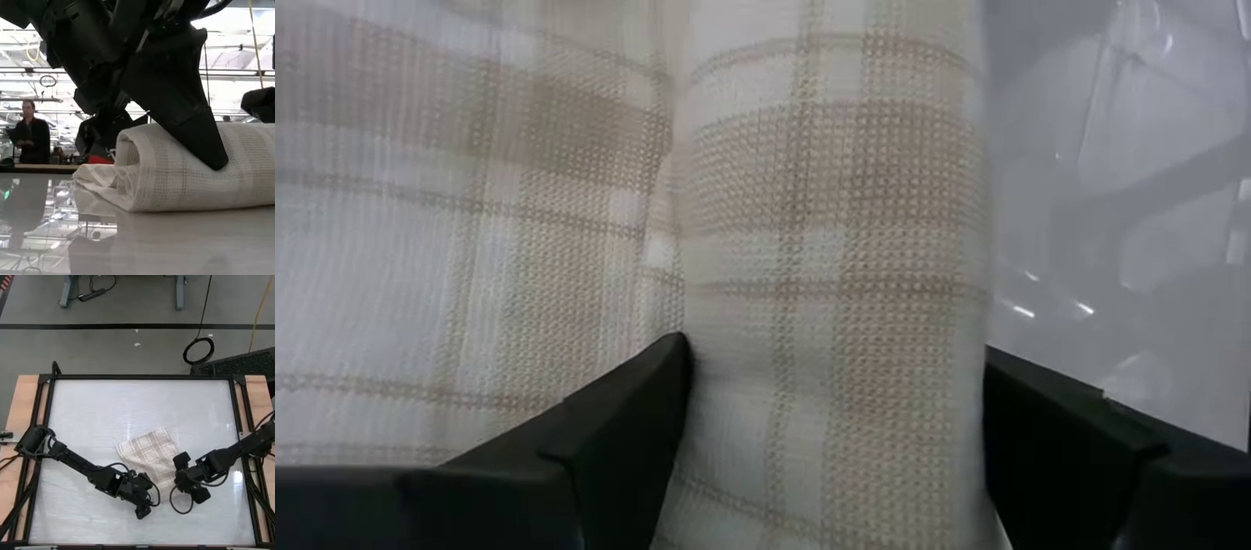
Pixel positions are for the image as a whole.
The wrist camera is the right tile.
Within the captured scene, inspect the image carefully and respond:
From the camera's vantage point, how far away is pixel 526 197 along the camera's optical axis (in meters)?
0.113

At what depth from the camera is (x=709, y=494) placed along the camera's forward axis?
9.5cm

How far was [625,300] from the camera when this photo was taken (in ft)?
0.375

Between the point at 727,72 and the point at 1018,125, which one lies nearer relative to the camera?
the point at 727,72

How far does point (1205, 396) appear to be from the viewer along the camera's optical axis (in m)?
0.163

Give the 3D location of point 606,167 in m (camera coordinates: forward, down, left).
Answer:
(0.119, -0.027, 0.039)

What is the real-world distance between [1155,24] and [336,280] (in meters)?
0.279

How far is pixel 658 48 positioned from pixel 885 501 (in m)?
0.115

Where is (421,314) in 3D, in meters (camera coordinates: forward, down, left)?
(0.102, 0.007, 0.072)

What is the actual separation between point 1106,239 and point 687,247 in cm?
14.3

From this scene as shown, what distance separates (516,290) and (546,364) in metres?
0.018

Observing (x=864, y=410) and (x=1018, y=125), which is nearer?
(x=864, y=410)

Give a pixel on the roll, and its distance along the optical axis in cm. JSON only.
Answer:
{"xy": [839, 308], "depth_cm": 8.2}

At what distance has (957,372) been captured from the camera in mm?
79

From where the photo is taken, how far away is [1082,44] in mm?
178

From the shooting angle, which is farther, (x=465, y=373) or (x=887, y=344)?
(x=465, y=373)

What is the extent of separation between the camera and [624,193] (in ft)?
0.393

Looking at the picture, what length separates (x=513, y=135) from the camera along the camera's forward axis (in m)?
0.111
